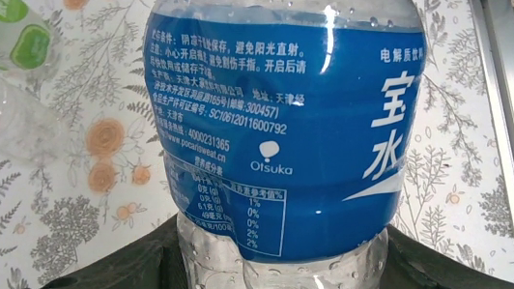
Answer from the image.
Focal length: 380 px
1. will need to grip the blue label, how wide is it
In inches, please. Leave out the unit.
2.0
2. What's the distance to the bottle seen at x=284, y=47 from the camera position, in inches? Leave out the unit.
2.3
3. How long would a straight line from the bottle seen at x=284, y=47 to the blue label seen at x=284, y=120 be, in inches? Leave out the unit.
0.5
